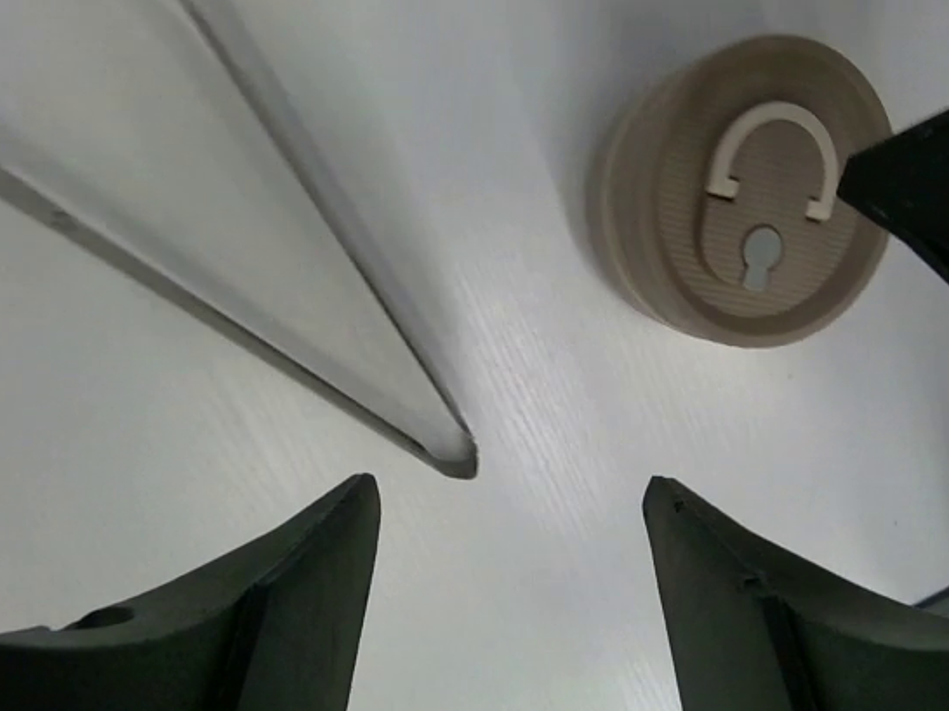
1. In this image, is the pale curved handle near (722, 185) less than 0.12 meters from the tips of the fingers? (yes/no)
no
